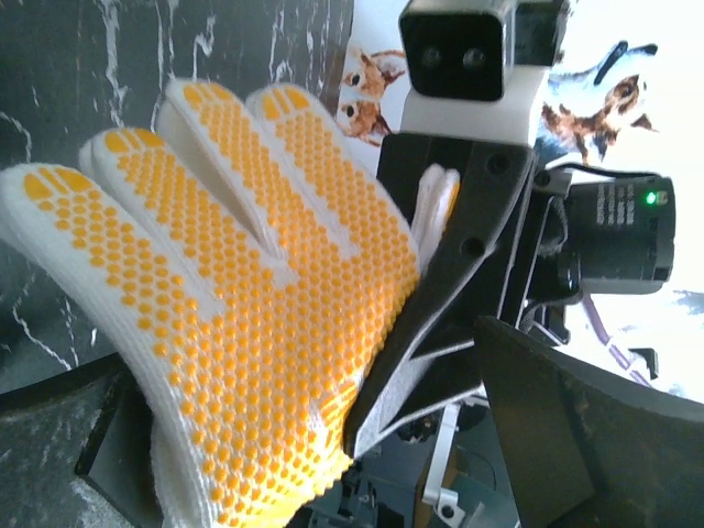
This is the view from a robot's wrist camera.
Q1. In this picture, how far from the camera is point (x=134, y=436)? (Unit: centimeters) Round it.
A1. 10 cm

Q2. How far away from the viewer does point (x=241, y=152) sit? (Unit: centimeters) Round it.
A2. 12 cm

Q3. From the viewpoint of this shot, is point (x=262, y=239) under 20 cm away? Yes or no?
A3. yes

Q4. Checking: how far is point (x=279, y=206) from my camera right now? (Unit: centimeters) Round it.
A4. 12 cm

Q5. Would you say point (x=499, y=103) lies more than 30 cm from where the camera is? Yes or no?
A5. no

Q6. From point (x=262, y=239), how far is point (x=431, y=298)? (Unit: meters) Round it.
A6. 0.06 m

